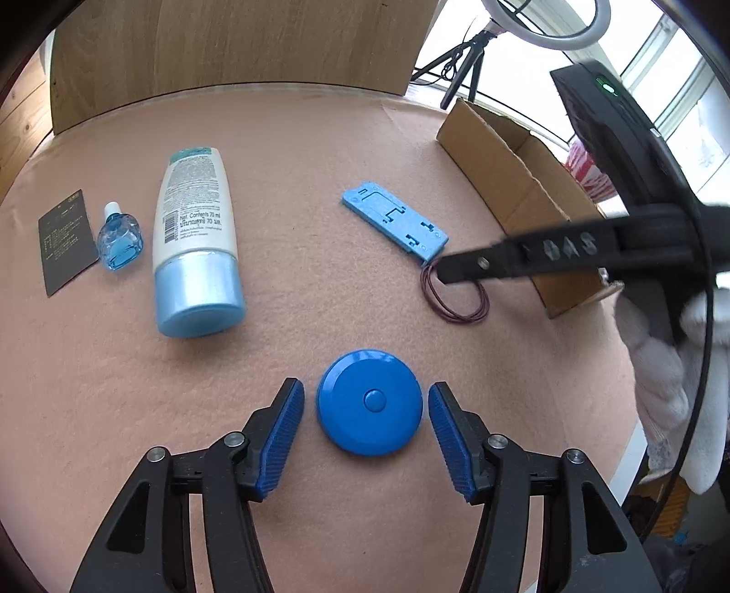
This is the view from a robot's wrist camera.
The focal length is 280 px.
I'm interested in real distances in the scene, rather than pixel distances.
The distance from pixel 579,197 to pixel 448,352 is 13 inches.
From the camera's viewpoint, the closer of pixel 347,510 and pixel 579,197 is pixel 347,510.
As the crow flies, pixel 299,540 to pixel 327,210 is 8 inches.
